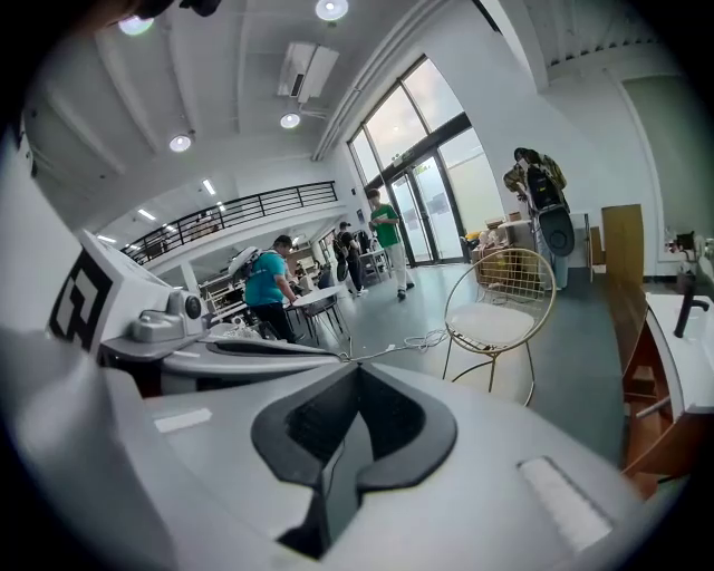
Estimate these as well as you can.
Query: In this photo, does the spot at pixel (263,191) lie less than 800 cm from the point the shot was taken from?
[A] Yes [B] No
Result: [A]
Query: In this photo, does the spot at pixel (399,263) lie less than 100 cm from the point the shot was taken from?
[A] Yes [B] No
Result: [B]
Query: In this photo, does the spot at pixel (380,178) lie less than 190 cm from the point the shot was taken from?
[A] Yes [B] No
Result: [B]
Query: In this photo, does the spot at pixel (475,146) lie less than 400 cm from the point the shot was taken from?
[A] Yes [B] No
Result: [A]
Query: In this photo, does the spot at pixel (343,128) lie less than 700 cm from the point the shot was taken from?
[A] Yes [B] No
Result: [A]
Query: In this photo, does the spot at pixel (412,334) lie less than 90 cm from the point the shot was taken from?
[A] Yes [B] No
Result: [B]
